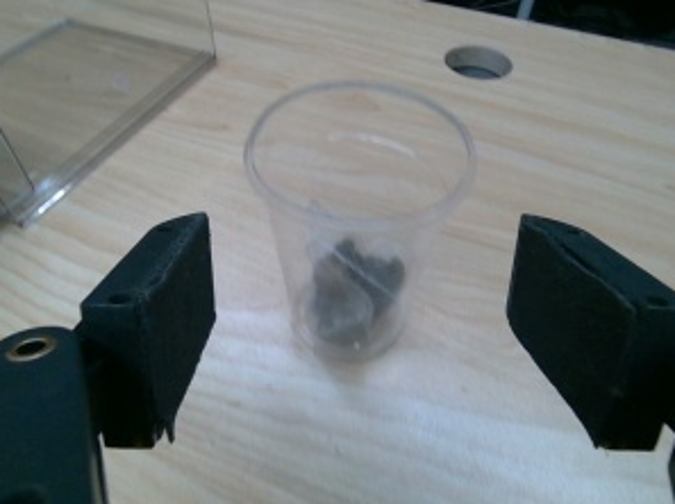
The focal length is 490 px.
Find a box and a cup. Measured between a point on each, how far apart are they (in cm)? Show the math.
Box: at (17, 57), depth ≈ 22.2 cm
Cup: at (360, 155), depth ≈ 18.5 cm
Offset in the image plane ≈ 16.1 cm
Depth offset = 22.2 − 18.5 = 3.7 cm
Total distance = √(offset in the image plane² + depth offset²) = √(16.1² + 3.7²) = 16.5 cm
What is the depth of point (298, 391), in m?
0.196
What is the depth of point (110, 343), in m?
0.071
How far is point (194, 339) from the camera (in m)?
0.092
